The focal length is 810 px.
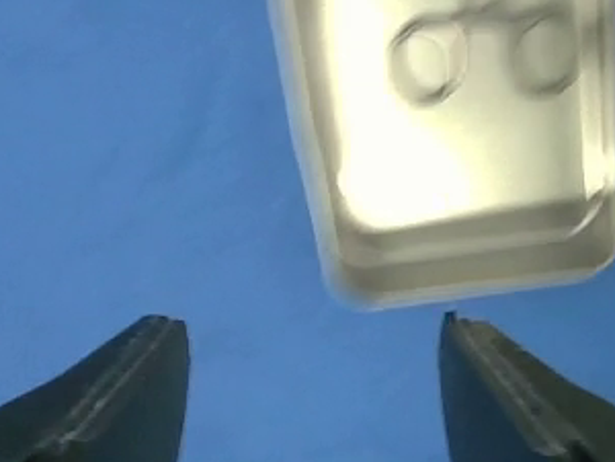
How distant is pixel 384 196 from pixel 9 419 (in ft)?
0.602

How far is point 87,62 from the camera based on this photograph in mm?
254

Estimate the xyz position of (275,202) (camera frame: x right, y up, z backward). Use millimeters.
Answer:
(-10, 10, -267)

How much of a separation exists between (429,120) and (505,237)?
4.7 centimetres

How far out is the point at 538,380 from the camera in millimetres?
105

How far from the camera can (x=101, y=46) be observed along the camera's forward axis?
25.1 cm

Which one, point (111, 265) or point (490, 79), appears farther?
point (111, 265)

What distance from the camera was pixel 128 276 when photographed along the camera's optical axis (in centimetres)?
28.3

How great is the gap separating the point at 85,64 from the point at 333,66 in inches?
3.08

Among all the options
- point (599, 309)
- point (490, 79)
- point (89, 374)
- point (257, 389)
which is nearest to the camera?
point (89, 374)

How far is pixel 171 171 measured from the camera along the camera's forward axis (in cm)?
26.6

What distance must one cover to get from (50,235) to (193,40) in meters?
0.087

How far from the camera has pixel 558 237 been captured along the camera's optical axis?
262 millimetres

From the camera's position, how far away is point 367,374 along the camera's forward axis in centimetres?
29.0

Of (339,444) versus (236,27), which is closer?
(236,27)

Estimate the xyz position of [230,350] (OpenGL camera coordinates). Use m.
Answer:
(-0.028, -0.043, -0.291)

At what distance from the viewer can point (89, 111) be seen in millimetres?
260

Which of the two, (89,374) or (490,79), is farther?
(490,79)

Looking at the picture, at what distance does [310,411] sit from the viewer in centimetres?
29.8

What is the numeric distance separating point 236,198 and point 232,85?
3.8 cm

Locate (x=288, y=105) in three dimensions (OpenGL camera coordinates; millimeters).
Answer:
(-6, 39, -254)

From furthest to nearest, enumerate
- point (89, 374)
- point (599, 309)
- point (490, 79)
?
1. point (599, 309)
2. point (490, 79)
3. point (89, 374)
